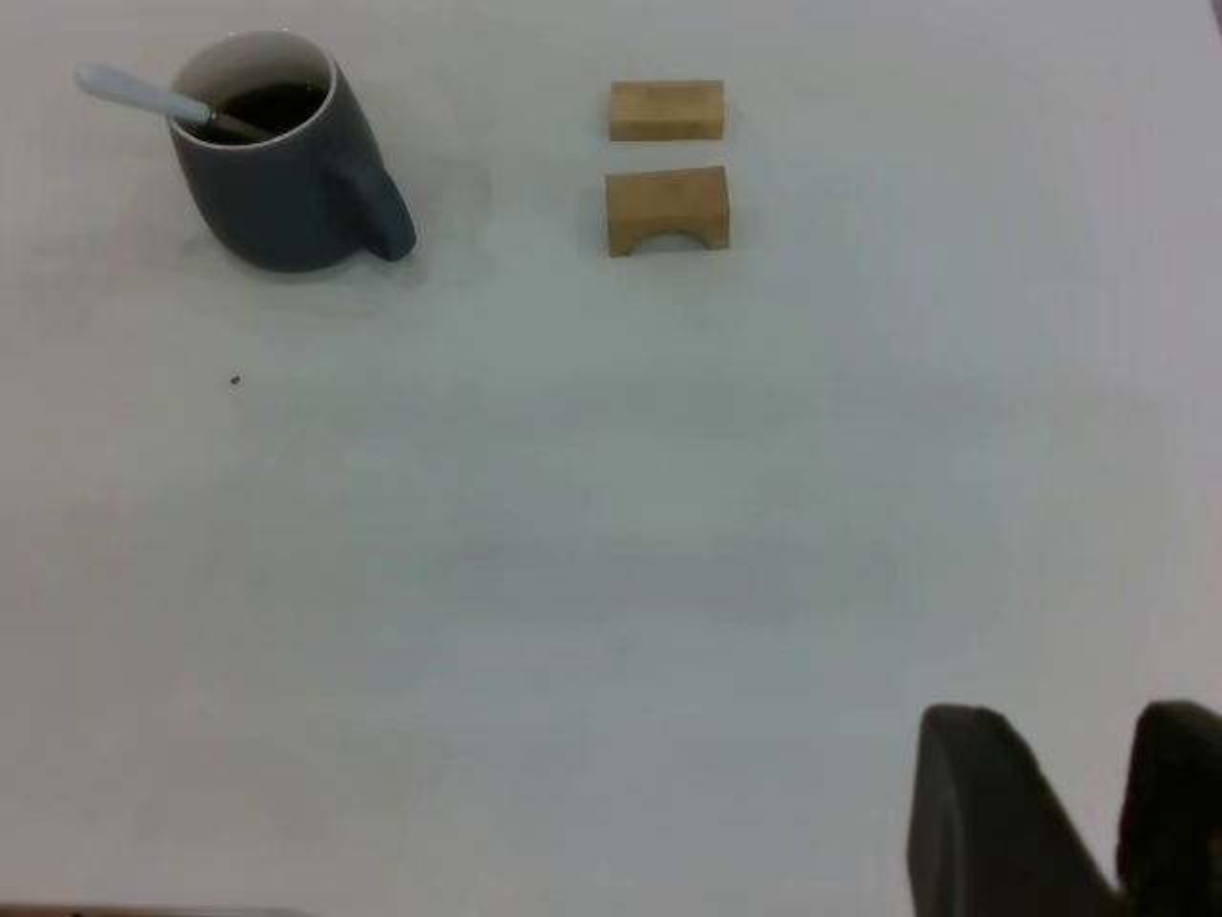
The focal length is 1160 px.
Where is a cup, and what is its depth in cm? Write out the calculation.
Pixel: (270, 182)
Endpoints: (195, 202), (367, 123)
Size in the image = sqrt((367 - 195)^2 + (202 - 123)^2) = 189 px
True size: about 8.8 cm
Distance from the camera = focal length * true size / size in the image = 1160 * 8.8 / 189 = 54.0 cm
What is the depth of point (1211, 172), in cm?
59.7
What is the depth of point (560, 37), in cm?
66.5
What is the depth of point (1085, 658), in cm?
47.5
